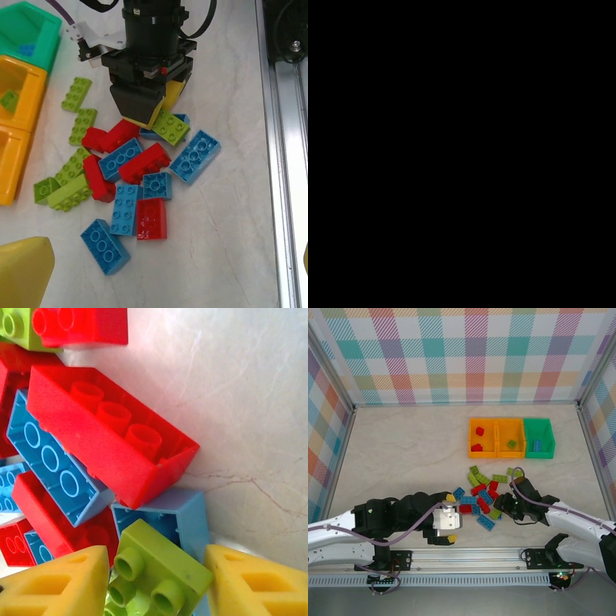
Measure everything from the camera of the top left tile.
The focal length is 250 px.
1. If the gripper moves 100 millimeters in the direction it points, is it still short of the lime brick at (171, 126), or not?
yes
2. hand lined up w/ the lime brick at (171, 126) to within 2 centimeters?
no
